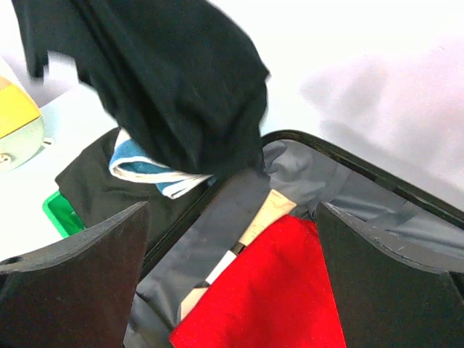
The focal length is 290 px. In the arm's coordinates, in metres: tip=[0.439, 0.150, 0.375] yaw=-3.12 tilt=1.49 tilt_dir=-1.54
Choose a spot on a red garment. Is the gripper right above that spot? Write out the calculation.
Red garment: pixel (271, 300)
Where the gripper would land: (246, 301)
Offset right in the picture ~ 0.035 m
Offset up in the picture ~ 0.002 m
Picture right, in the arm's axes = (cos(yaw), sin(yaw)) = (cos(-3.12), sin(-3.12)) = (-1.000, -0.022)
Picture up, in the arm's axes = (-sin(yaw), cos(yaw)) = (0.022, -1.000)
Move = offset right * picture right + offset up * picture up = 0.035 * (-1.000, -0.022) + 0.002 * (0.022, -1.000) = (-0.035, -0.003) m
Goal = tip + move = (0.439, 0.150) + (-0.035, -0.003) = (0.404, 0.147) m
Distance to move = sqrt((-0.035)**2 + (-0.003)**2) = 0.035 m
Lined up (within 0.02 m)? 0.035 >= 0.02, so no
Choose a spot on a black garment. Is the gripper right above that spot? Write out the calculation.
Black garment: pixel (97, 195)
Where the gripper would land: (246, 301)
Offset right in the picture ~ -0.257 m
Offset up in the picture ~ 0.175 m
Picture right, in the arm's axes = (cos(yaw), sin(yaw)) = (cos(-3.12), sin(-3.12)) = (-1.000, -0.022)
Picture up, in the arm's axes = (-sin(yaw), cos(yaw)) = (0.022, -1.000)
Move = offset right * picture right + offset up * picture up = -0.257 * (-1.000, -0.022) + 0.175 * (0.022, -1.000) = (0.261, -0.169) m
Goal = tip + move = (0.439, 0.150) + (0.261, -0.169) = (0.700, -0.019) m
Distance to move = sqrt(0.261**2 + (-0.169)**2) = 0.311 m
Lined up (within 0.02 m)? 0.311 >= 0.02, so no
